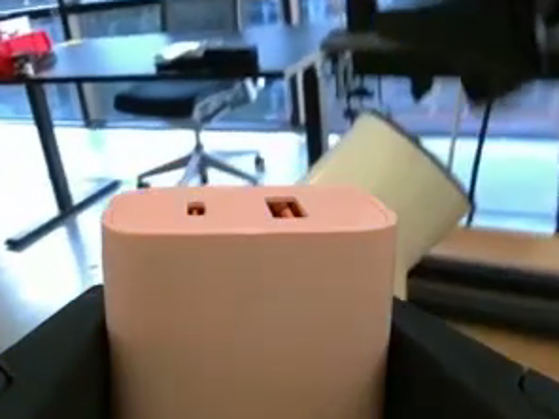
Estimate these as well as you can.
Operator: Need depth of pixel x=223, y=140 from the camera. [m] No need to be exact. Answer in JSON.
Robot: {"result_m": 3.4}
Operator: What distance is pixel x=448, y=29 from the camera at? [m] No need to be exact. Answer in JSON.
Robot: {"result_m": 0.3}
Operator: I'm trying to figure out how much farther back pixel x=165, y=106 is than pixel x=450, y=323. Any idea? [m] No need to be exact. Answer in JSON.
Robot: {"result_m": 2.2}
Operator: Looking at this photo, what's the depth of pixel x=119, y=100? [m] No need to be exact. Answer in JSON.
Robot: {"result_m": 2.8}
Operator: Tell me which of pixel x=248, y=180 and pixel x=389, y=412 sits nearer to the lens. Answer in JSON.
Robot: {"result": "pixel x=389, y=412"}
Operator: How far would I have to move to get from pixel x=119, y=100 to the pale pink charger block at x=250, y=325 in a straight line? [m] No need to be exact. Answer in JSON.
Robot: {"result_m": 2.9}
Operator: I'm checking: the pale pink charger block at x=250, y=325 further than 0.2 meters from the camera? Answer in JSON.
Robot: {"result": false}
